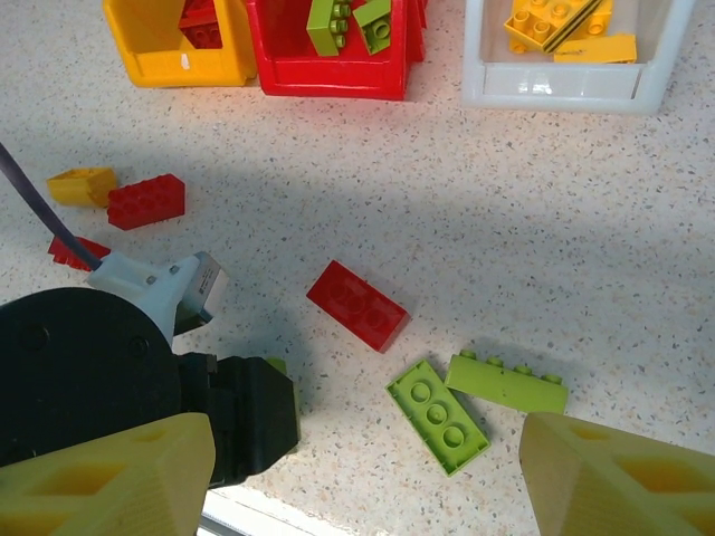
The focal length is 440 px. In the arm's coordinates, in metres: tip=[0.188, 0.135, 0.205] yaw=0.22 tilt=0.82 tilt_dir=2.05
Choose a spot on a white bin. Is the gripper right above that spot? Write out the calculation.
White bin: at (558, 84)
Going straight down, the gripper lands at: (447, 425)
Offset right in the picture ≈ 0.086 m
Offset up in the picture ≈ 0.203 m
Picture right, in the arm's axes = (cos(yaw), sin(yaw)) = (cos(0.22), sin(0.22)) = (0.976, 0.218)
Picture up, in the arm's axes = (-sin(yaw), cos(yaw)) = (-0.218, 0.976)
Move = offset right × picture right + offset up × picture up = 0.086 × (0.976, 0.218) + 0.203 × (-0.218, 0.976) = (0.040, 0.217) m
Target = tip + move = (0.188, 0.135) + (0.040, 0.217) = (0.228, 0.352) m
Length of the move = √(0.040² + 0.217²) = 0.221 m
Lined up (within 0.02 m)? 0.221 ≥ 0.02, so no
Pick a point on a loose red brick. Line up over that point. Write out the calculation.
Loose red brick: at (358, 304)
Going straight down, the gripper lands at: (447, 425)
Offset right in the picture ≈ -0.052 m
Offset up in the picture ≈ 0.075 m
Picture right, in the arm's axes = (cos(yaw), sin(yaw)) = (cos(0.22), sin(0.22)) = (0.976, 0.218)
Picture up, in the arm's axes = (-sin(yaw), cos(yaw)) = (-0.218, 0.976)
Move = offset right × picture right + offset up × picture up = -0.052 × (0.976, 0.218) + 0.075 × (-0.218, 0.976) = (-0.067, 0.062) m
Target = tip + move = (0.188, 0.135) + (-0.067, 0.062) = (0.121, 0.197) m
Length of the move = √((-0.067)² + 0.062²) = 0.091 m
Lined up already (within 0.02 m)? 0.091 ≥ 0.02, so no
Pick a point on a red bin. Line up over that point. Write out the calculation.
Red bin: at (335, 78)
Going straight down, the gripper lands at: (447, 425)
Offset right in the picture ≈ -0.062 m
Offset up in the picture ≈ 0.245 m
Picture right, in the arm's axes = (cos(yaw), sin(yaw)) = (cos(0.22), sin(0.22)) = (0.976, 0.218)
Picture up, in the arm's axes = (-sin(yaw), cos(yaw)) = (-0.218, 0.976)
Move = offset right × picture right + offset up × picture up = -0.062 × (0.976, 0.218) + 0.245 × (-0.218, 0.976) = (-0.114, 0.226) m
Target = tip + move = (0.188, 0.135) + (-0.114, 0.226) = (0.074, 0.361) m
Length of the move = √((-0.114)² + 0.226²) = 0.253 m
Lined up already (within 0.02 m)? 0.253 ≥ 0.02, so no
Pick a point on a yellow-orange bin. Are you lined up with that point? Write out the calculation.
Yellow-orange bin: at (179, 61)
Going straight down, the gripper lands at: (447, 425)
Offset right in the picture ≈ -0.203 m
Offset up in the picture ≈ 0.296 m
Picture right, in the arm's axes = (cos(yaw), sin(yaw)) = (cos(0.22), sin(0.22)) = (0.976, 0.218)
Picture up, in the arm's axes = (-sin(yaw), cos(yaw)) = (-0.218, 0.976)
Move = offset right × picture right + offset up × picture up = -0.203 × (0.976, 0.218) + 0.296 × (-0.218, 0.976) = (-0.263, 0.245) m
Target = tip + move = (0.188, 0.135) + (-0.263, 0.245) = (-0.075, 0.380) m
Length of the move = √((-0.263)² + 0.245²) = 0.359 m
Lined up (within 0.02 m)? 0.359 ≥ 0.02, so no
